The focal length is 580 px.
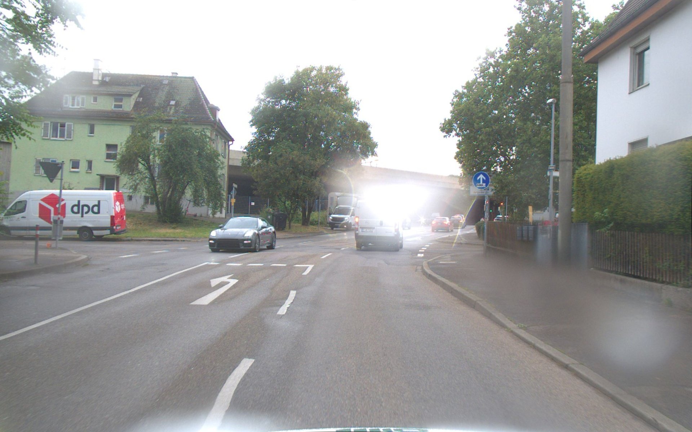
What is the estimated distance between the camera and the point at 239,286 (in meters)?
12.9

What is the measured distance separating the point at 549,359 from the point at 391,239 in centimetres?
1943

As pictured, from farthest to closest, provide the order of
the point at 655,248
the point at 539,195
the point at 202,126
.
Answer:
the point at 202,126 → the point at 539,195 → the point at 655,248

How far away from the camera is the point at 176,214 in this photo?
4149cm

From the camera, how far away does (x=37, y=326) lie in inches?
330

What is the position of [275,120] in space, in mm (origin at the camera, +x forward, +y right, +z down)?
(51603, -6760, -7826)

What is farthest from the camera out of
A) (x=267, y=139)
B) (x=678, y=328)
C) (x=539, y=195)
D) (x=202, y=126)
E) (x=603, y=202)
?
(x=267, y=139)

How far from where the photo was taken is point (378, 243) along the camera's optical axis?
86.0ft

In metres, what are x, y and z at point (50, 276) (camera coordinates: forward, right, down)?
(14.72, -7.61, 1.55)

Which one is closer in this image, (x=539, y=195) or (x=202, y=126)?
(x=539, y=195)

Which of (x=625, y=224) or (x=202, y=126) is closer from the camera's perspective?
(x=625, y=224)

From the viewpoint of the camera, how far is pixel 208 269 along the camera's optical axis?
54.3 feet

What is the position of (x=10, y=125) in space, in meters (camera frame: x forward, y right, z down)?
(13.89, -8.13, -1.99)

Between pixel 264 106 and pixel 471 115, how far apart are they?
69.5ft

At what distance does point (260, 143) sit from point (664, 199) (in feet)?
147

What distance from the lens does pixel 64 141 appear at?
50.5 metres

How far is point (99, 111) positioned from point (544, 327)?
47.5 m

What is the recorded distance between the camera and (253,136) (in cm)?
5298

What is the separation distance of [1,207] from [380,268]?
10.5 m

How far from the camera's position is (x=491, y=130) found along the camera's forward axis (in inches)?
1546

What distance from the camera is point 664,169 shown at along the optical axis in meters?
9.46

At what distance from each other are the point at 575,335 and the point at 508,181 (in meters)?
30.9

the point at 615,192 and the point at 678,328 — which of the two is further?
the point at 615,192
